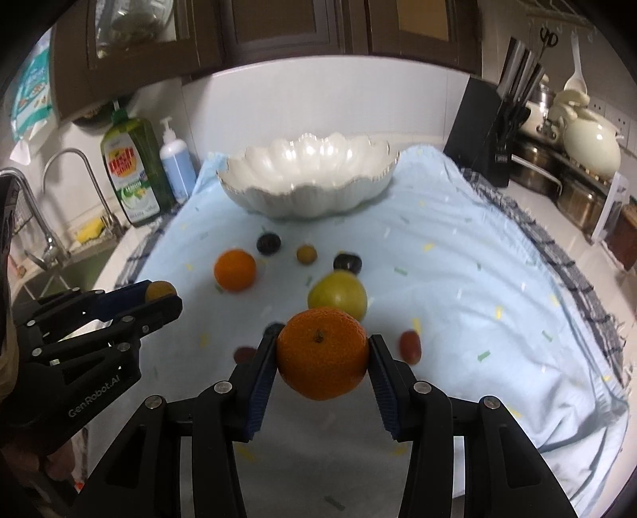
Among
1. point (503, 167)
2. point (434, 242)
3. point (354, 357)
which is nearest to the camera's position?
point (354, 357)

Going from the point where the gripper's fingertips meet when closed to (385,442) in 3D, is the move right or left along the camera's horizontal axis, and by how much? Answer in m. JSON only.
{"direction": "right", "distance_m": 0.041}

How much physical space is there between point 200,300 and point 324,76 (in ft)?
1.535

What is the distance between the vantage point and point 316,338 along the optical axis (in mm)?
104

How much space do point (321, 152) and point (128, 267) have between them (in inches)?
16.16

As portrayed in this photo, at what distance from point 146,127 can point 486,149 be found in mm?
658

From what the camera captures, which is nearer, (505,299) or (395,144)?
(505,299)

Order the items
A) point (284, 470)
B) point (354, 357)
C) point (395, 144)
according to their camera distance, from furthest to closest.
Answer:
point (395, 144) → point (284, 470) → point (354, 357)

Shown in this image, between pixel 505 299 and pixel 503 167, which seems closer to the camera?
pixel 505 299

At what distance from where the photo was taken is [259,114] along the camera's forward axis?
41.3 centimetres

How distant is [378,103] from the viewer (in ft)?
1.421

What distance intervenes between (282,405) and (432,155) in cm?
53.1

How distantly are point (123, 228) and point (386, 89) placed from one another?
668 millimetres

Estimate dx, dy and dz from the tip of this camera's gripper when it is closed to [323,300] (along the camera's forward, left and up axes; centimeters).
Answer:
(5.5, 0.0, 1.7)

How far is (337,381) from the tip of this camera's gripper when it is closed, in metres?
0.034

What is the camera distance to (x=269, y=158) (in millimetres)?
440

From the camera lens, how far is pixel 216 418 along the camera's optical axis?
6.1cm

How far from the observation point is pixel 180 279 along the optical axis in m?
0.264

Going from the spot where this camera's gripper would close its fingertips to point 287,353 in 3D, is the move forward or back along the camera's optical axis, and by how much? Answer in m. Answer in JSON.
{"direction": "back", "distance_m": 0.025}

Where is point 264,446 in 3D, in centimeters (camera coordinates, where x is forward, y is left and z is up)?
(13.7, 4.0, -11.9)

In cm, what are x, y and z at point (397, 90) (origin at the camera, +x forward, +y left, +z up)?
(41.3, -16.8, 40.7)

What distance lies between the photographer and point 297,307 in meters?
0.226

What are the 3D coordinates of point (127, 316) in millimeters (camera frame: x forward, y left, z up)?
(105, 109, -24)

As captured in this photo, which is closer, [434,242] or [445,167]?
[434,242]

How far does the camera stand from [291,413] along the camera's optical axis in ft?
0.509

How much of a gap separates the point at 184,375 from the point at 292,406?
99mm

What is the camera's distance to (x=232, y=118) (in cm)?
40.6
